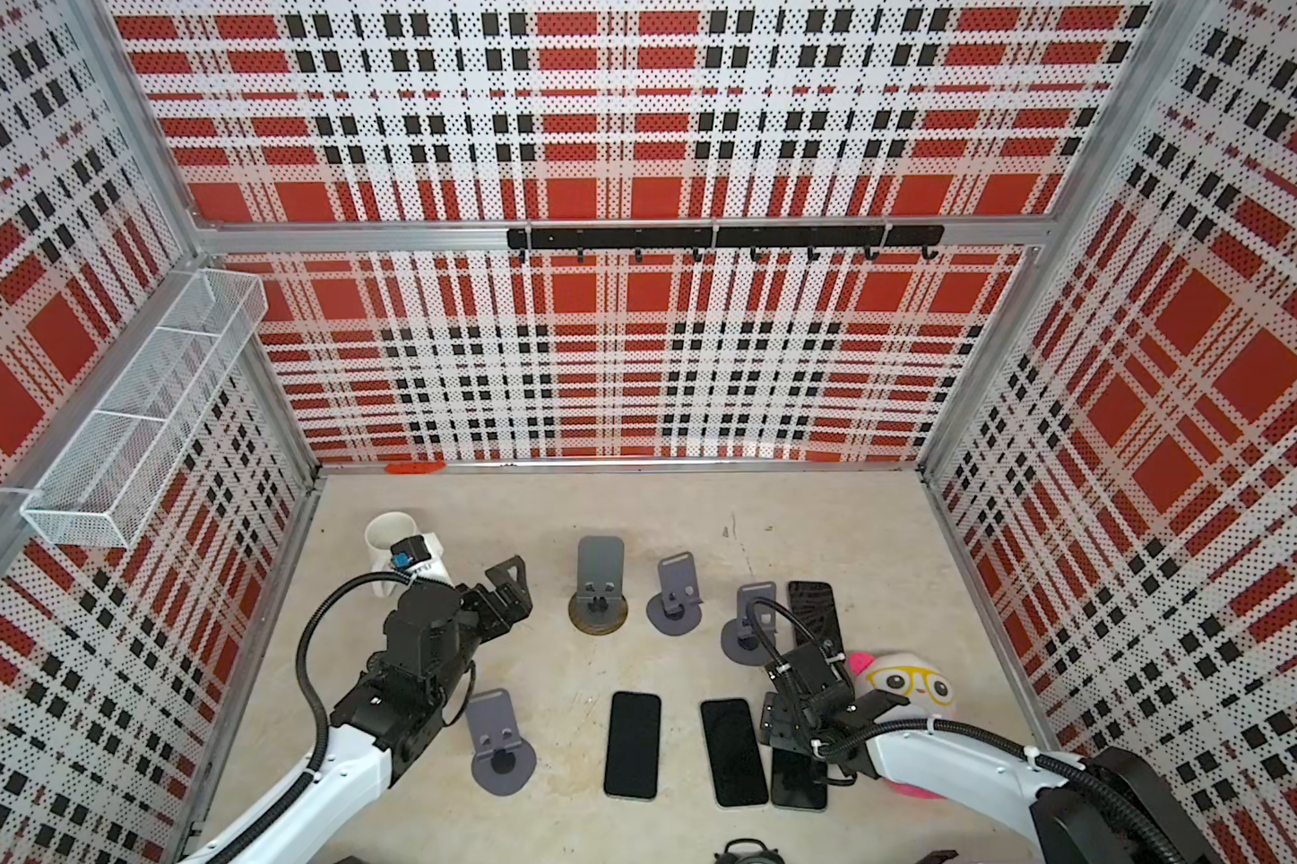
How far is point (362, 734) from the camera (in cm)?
56.5
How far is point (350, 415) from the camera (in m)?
1.19
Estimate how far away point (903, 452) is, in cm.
124.8
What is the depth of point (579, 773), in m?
0.88
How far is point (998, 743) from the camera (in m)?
0.54
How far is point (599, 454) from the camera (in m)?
1.29
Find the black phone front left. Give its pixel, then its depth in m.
(631, 764), 0.876 m
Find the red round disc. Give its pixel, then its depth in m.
(406, 469), 1.273 m
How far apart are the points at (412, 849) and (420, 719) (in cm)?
33.1
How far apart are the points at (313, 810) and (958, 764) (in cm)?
51.2
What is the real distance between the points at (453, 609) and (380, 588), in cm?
45.3
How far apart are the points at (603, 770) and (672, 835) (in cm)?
11.7
